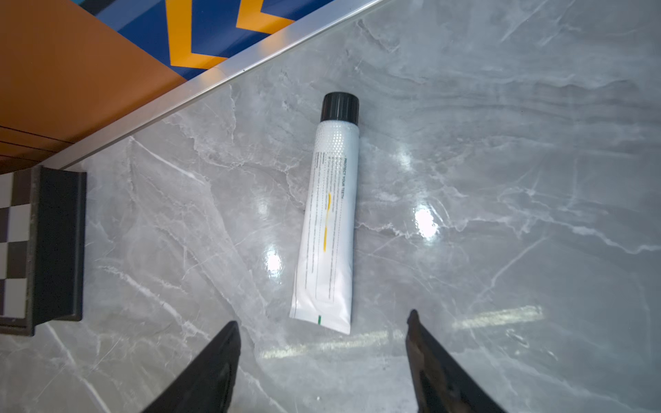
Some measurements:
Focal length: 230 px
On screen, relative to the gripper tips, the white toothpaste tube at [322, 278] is higher.
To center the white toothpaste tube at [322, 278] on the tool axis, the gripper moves 0.2 centimeters left and 4.0 centimeters down.
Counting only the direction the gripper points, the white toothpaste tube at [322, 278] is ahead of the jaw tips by 7.0 centimeters.
